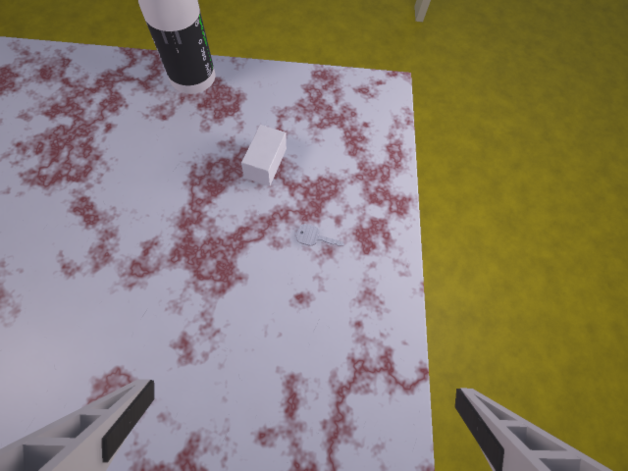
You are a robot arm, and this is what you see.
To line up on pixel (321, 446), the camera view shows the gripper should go down.
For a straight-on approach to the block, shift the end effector 5.6 cm to the left and 10.4 cm up.
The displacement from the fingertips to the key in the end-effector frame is 0.4 cm to the right, 0.7 cm up and 33.3 cm forward.
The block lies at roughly 45.0 cm from the camera.
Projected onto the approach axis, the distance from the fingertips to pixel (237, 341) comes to 27.0 cm.
